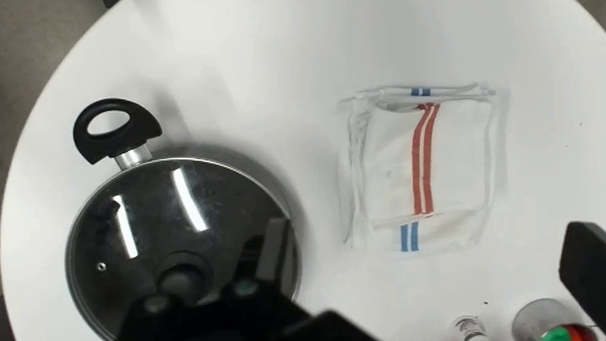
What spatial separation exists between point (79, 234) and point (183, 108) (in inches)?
7.17

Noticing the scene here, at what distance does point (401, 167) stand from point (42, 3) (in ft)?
3.482

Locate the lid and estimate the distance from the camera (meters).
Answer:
(157,228), 0.533 meters

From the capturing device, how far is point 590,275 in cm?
13.8

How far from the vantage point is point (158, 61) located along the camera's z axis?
0.585 metres

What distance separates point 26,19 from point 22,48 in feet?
0.236

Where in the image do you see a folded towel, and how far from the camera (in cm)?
(452, 160), 58.5 cm

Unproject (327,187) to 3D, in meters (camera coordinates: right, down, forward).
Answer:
(0.033, 0.023, 0.635)

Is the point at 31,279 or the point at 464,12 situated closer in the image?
the point at 464,12

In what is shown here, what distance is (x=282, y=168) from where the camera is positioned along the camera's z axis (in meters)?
0.626

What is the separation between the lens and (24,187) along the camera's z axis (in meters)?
0.613

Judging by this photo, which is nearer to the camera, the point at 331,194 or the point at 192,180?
the point at 192,180

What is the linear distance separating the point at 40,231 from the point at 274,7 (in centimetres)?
39.5

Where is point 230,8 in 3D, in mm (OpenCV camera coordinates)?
(-82, -184, 573)

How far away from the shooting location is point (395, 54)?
1.936 ft

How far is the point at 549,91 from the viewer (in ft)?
1.979

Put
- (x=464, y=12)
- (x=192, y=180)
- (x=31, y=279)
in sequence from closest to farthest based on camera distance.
1. (x=192, y=180)
2. (x=464, y=12)
3. (x=31, y=279)

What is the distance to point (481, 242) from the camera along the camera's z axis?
2.140 feet

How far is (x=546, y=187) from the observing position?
2.080 feet
